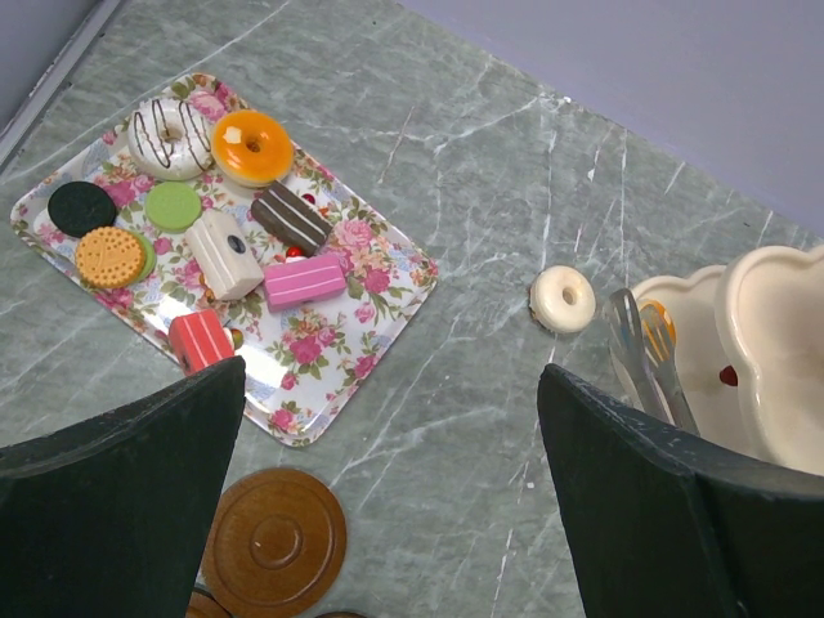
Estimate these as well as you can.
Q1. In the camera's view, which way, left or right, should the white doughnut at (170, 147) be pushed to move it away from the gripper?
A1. left

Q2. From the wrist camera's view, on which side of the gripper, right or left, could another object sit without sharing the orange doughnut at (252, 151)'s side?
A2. right

